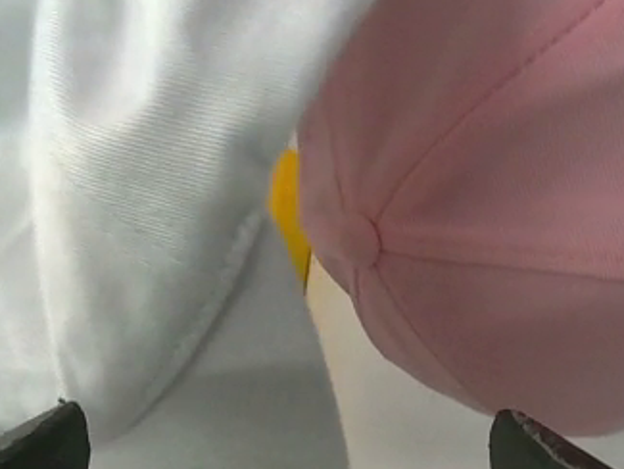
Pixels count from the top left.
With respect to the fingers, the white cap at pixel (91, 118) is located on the left.
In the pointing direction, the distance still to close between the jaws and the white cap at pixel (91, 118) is 3.7 centimeters.
